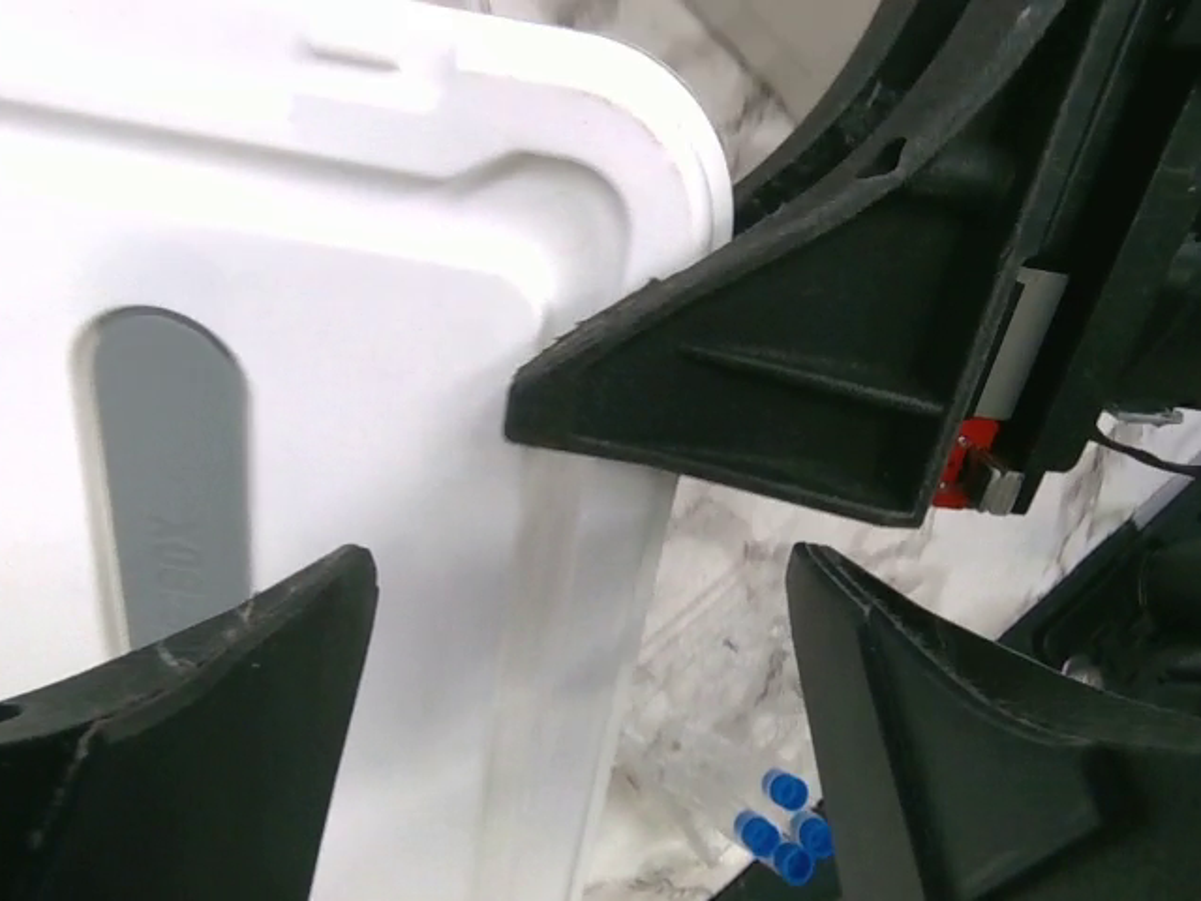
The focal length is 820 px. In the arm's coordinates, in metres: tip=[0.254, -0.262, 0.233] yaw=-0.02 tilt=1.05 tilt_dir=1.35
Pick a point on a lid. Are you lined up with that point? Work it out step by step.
Lid: at (222, 233)
Spot straight below the gripper: (539, 566)
Error right in the picture ≈ -0.067 m
Error up in the picture ≈ 0.065 m
Picture right, in the arm's axes = (cos(yaw), sin(yaw)) = (cos(-0.02), sin(-0.02)) = (1.000, -0.020)
Picture up, in the arm's axes = (-sin(yaw), cos(yaw)) = (0.020, 1.000)
Move = error right × picture right + error up × picture up = -0.067 × (1.000, -0.020) + 0.065 × (0.020, 1.000) = (-0.066, 0.066) m
Goal = tip + move = (0.254, -0.262) + (-0.066, 0.066) = (0.188, -0.196) m
Length of the move = √((-0.066)² + 0.066²) = 0.093 m
Lined up (within 0.02 m)? 0.093 ≥ 0.02, so no
